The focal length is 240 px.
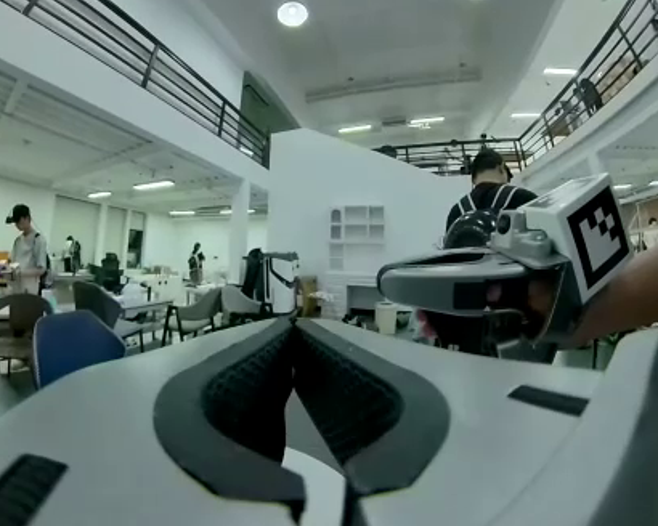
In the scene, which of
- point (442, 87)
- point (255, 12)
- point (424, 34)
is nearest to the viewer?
point (255, 12)

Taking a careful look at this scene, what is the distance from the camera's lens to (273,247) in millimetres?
5138

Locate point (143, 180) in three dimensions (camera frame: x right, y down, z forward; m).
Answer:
(-4.343, -1.758, 4.449)

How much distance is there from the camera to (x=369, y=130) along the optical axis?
9031mm

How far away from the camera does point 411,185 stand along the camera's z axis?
181.09 inches

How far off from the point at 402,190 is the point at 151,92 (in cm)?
460.8

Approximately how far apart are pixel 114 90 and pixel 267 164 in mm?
4123

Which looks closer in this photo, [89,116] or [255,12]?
[89,116]

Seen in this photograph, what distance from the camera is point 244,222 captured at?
4381mm

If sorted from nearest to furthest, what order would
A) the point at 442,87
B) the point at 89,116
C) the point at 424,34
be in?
1. the point at 89,116
2. the point at 424,34
3. the point at 442,87

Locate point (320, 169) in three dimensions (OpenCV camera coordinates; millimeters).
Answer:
(-158, -1974, 4856)

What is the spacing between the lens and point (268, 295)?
3.89 m

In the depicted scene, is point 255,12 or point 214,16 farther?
point 255,12

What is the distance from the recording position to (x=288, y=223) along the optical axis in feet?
16.51

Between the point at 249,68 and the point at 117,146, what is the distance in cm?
347.2

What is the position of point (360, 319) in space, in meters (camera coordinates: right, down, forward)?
(0.503, 0.916, 3.998)

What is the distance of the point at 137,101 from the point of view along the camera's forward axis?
183.4 centimetres

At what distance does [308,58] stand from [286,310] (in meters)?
6.39

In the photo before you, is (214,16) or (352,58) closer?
(214,16)

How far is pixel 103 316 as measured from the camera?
142.6 cm

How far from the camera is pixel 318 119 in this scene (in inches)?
326.45

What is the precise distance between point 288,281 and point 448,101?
27.632ft

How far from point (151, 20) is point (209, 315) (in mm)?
4143
